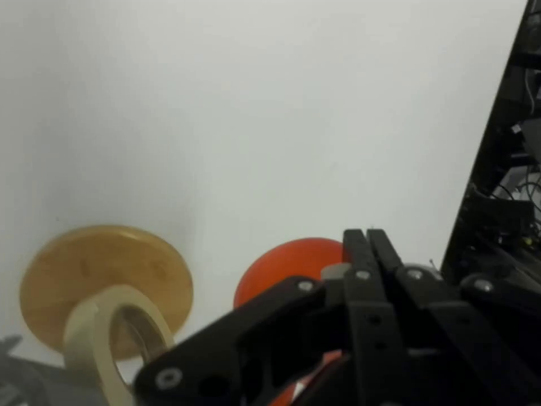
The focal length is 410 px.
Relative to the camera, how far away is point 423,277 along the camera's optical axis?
0.124 metres

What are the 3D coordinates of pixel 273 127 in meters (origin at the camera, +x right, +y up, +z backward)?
(0.003, 0.071, -0.392)

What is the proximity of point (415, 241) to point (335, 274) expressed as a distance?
0.381m

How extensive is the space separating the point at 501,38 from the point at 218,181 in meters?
0.312

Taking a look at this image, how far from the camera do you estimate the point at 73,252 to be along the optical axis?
15.30 inches

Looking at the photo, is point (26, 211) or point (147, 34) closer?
point (147, 34)

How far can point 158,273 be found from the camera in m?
0.417

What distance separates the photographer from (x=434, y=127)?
42.8cm

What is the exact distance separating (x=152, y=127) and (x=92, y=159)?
6.0 centimetres

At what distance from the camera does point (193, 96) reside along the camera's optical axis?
1.197 feet

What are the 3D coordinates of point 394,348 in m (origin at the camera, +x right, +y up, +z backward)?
(0.026, -0.031, -0.087)

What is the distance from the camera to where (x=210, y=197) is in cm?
40.9

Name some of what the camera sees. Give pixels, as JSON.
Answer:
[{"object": "cup", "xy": [285, 265]}]

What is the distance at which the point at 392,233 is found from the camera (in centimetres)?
47.7

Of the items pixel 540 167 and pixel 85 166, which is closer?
pixel 85 166

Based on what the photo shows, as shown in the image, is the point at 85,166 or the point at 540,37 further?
the point at 540,37

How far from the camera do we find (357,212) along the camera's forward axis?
45.4 centimetres

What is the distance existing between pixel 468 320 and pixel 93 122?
34.0 centimetres
